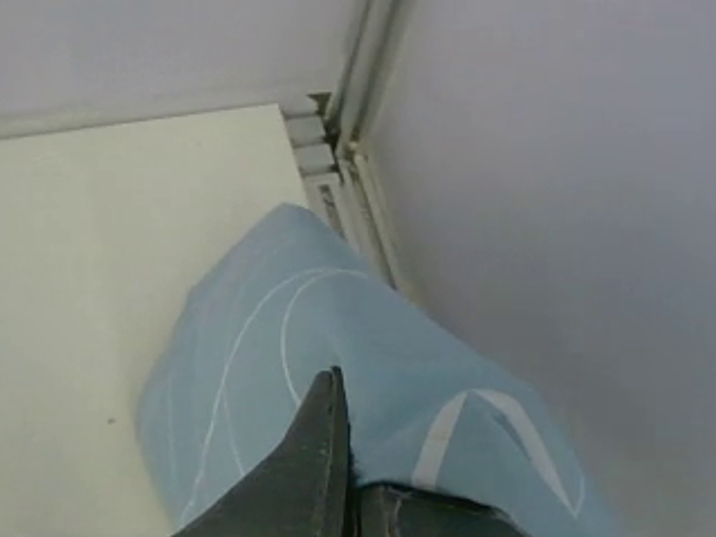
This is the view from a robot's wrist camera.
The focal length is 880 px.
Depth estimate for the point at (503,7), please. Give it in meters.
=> 0.503m or so.
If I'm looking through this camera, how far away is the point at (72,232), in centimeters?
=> The point at (72,232) sits about 66.2cm away.
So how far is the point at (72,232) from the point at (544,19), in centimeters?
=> 38.5cm
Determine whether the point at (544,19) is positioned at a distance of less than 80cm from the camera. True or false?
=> true
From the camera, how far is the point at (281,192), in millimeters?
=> It's 711mm away.
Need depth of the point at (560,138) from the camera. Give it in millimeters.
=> 471mm, roughly.
